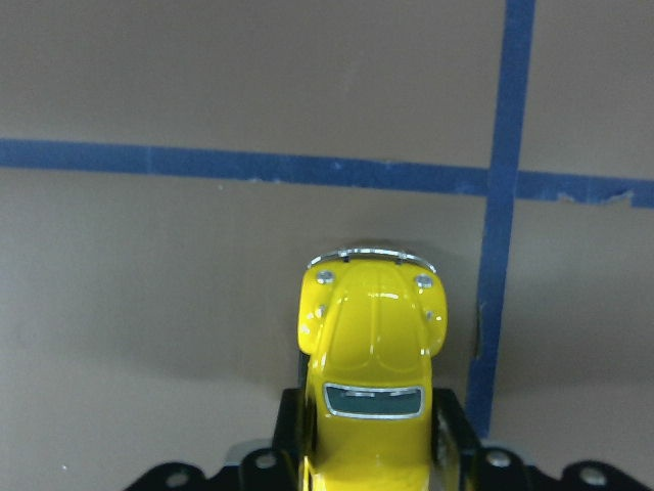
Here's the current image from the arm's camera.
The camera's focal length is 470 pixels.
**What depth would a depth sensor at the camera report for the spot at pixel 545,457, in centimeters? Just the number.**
17.8

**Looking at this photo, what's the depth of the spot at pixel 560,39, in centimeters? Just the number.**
15.9

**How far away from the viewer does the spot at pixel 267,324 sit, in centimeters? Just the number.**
16.9

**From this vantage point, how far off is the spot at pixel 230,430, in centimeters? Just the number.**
17.4

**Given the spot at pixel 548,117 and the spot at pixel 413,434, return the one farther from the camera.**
spot at pixel 548,117

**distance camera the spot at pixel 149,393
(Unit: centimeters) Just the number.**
17.2

